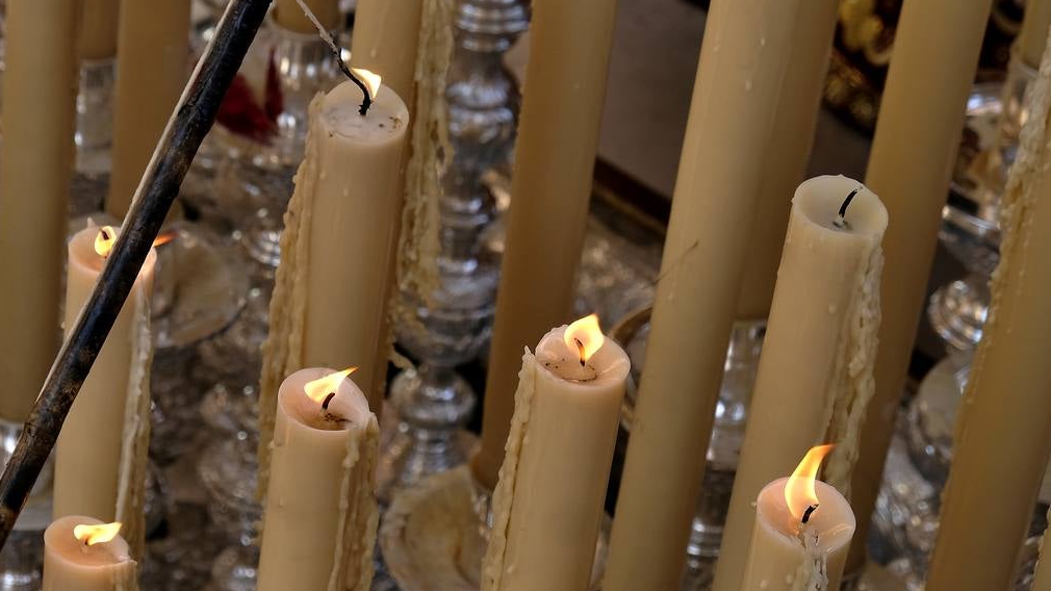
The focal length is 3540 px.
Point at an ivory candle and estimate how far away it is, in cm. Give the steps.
Location: (336, 231)
Opposite edges: (263, 478), (369, 74)
Span in the image = sqrt((369 - 263)**2 + (478 - 74)**2) = 418 px
True span ~ 22.0 cm
Distance from the camera = focal length * true span / span in the image = 3540 * 22.0 / 418 = 186.3 cm
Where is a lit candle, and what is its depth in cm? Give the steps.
Location: (106, 396)
Opposite edges: (108, 228), (126, 534)
Span in the image = sqrt((126 - 108)**2 + (534 - 228)**2) = 307 px
True span ~ 16.2 cm
Distance from the camera = focal length * true span / span in the image = 3540 * 16.2 / 307 = 186.8 cm
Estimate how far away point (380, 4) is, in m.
1.979
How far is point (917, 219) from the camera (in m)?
2.145
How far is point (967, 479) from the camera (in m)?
2.002
